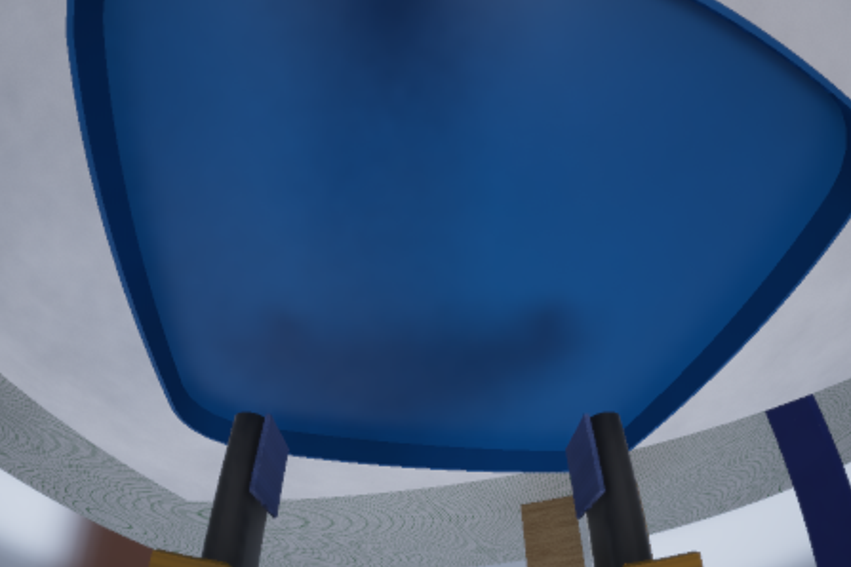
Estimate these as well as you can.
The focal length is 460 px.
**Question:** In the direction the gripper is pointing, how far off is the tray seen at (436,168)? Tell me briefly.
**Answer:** The tray is 5.9 centimetres ahead.

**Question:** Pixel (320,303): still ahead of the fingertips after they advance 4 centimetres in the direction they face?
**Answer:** yes

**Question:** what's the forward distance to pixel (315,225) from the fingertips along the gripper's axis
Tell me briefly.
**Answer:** Estimated 5.9 centimetres.

